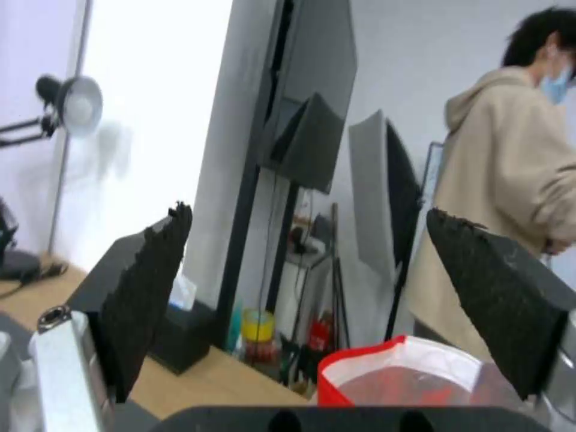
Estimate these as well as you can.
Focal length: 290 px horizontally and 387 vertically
I want to know how far the spot at x=184, y=26 is from the camera. (Unit: centimetres) Answer: 83.2 cm
Looking at this photo, is the spot at x=38, y=67 or the spot at x=365, y=102 farther from where the picture was taken? Answer: the spot at x=365, y=102
the depth at the spot at x=87, y=211? (Unit: centimetres) Answer: 96.5 cm
Say whether the spot at x=387, y=240 is located less than 70 cm from the camera that shot this. Answer: no
